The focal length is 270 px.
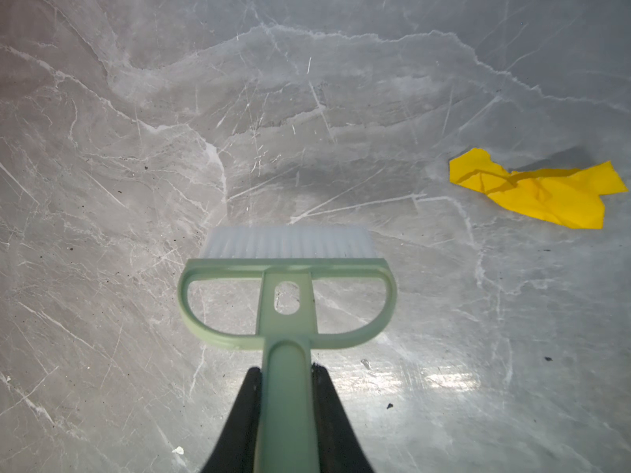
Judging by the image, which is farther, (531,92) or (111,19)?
(111,19)

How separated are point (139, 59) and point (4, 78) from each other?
207 millimetres

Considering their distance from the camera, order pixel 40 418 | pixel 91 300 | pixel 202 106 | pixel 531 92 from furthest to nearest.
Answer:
pixel 40 418
pixel 91 300
pixel 202 106
pixel 531 92

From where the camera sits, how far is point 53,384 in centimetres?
27.1

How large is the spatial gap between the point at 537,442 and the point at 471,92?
0.708ft

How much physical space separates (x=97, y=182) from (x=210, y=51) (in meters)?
0.170

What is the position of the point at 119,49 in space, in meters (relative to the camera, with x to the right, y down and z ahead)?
(-0.197, -0.176, 0.241)

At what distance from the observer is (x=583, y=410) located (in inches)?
7.24

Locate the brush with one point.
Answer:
(288,287)

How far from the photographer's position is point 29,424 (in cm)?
28.1

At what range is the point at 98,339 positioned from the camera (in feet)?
0.842

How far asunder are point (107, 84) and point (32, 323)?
268 millimetres

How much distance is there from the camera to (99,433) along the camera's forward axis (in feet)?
0.853

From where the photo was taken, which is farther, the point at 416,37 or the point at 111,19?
the point at 111,19

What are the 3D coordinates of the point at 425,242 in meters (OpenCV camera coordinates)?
(0.076, 0.003, 0.197)

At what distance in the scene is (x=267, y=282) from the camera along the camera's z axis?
0.381 feet

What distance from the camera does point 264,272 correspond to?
0.392ft

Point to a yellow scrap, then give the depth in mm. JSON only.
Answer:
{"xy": [535, 190], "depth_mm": 175}

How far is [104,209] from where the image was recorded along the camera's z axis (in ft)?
0.821
